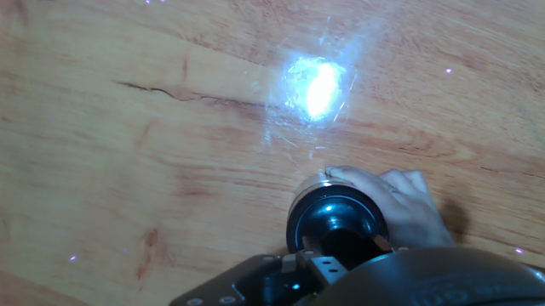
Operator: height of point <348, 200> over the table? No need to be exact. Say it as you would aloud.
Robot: Ten centimetres
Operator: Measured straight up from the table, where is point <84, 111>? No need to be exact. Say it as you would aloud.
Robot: Zero centimetres
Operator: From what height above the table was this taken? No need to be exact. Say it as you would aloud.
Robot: Thirty-six centimetres
